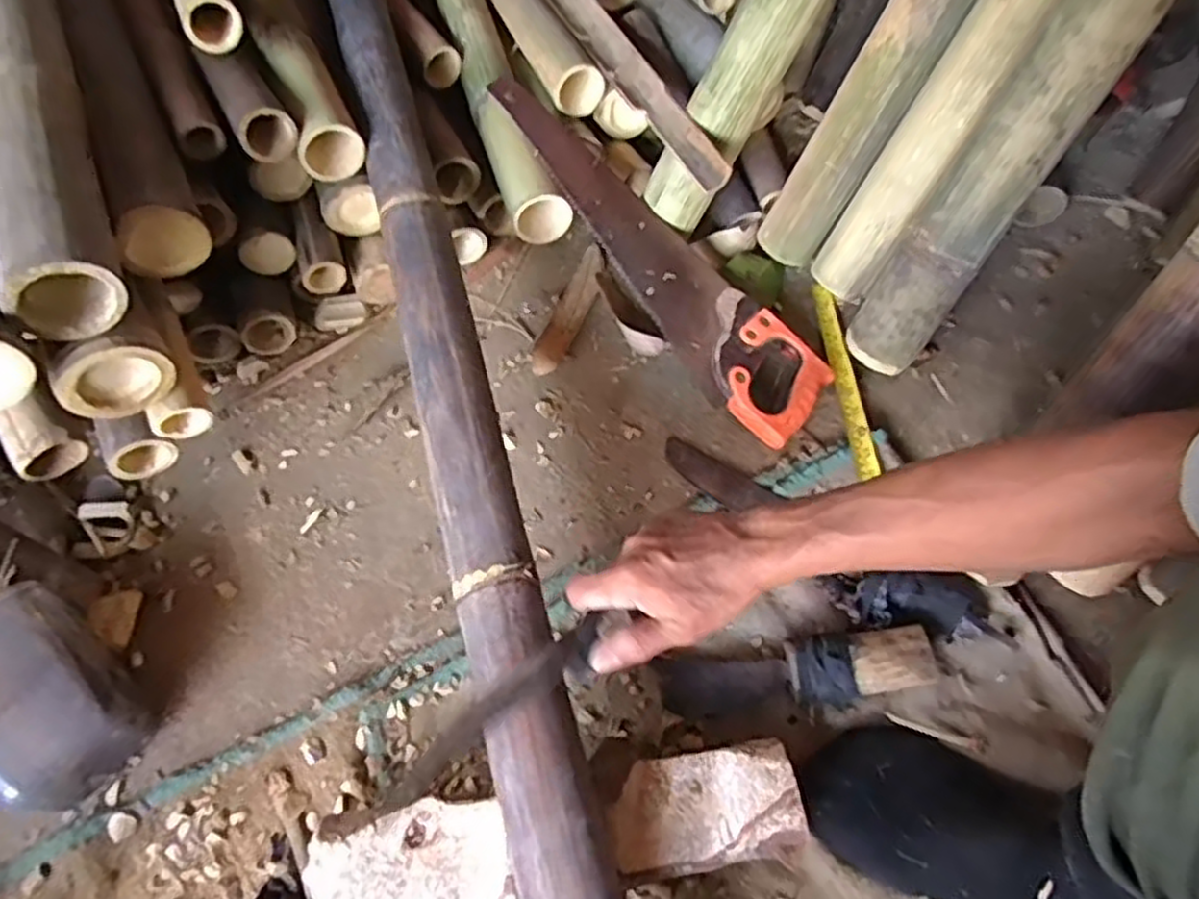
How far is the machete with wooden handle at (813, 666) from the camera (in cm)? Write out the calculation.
Endpoints: (660, 697), (937, 658)
True span ≈ 22.3 cm
Apparent span = √((937 − 660)² + (697 − 658)²) = 280 px
Focal length ≈ 760 px
Distance = focal length × true span ÷ apparent span = 760 × 22.3 ÷ 280 = 60.5 cm
